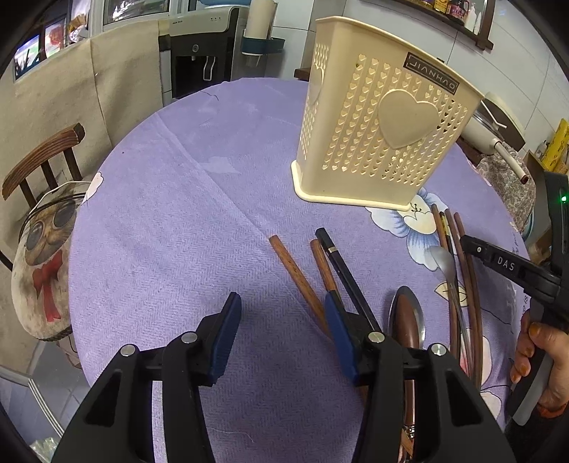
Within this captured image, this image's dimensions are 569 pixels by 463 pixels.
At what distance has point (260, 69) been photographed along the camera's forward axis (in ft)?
2.250

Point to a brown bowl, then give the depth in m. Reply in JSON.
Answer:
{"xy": [407, 320], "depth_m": 0.120}

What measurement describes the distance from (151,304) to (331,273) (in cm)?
12.9

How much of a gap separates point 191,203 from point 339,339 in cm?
15.5

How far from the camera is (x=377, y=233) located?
0.187 meters

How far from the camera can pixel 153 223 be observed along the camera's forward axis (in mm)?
157

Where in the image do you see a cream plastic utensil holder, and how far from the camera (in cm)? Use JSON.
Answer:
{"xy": [380, 135], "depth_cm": 14.1}

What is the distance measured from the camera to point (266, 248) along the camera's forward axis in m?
0.160

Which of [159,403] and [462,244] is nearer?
[159,403]

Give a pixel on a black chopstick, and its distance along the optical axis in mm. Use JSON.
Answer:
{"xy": [341, 267], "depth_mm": 155}

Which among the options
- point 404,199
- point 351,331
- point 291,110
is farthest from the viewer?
point 291,110

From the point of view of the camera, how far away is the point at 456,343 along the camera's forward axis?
126 millimetres

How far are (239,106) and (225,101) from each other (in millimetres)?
37

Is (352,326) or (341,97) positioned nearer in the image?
(352,326)

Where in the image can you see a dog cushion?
[42,245]

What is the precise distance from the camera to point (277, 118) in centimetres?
29.1

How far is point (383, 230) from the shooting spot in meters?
0.190

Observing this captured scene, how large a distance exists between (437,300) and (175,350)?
7.76 inches

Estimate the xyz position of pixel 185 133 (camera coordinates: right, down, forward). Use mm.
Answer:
(-129, -139, 240)

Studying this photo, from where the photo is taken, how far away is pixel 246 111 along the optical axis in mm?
295

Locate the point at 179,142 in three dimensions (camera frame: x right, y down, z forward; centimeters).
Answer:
(-12.9, -11.9, 22.7)
